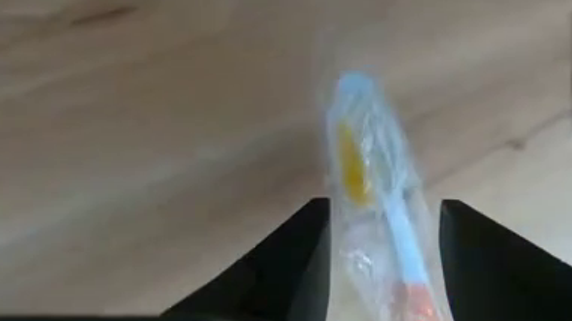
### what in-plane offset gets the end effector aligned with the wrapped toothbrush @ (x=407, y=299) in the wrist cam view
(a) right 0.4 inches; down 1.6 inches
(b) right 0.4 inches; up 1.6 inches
a

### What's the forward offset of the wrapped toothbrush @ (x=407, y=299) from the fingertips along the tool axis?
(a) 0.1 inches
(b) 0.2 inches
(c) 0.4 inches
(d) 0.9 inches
d

